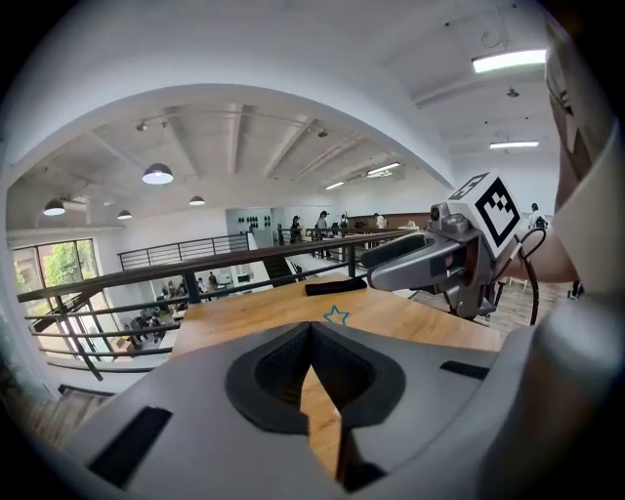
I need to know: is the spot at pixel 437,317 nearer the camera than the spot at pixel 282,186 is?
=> yes
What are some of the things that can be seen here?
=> A wooden table, a star outline, a black strip-like object, grippers with a black-and-white marker, railings, hanging lamps and people.
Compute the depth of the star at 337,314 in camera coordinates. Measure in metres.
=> The distance from the camera to the star at 337,314 is 0.57 metres.
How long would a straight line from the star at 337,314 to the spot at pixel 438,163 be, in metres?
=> The real-world distance between the star at 337,314 and the spot at pixel 438,163 is approximately 3.68 metres.
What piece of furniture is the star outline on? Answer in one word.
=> Table
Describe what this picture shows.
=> A fisheye view from a gripper looks over a wooden tabletop with a blue star outline, with another gripper at the right and a bright, white-walled space with railings and people beyond.
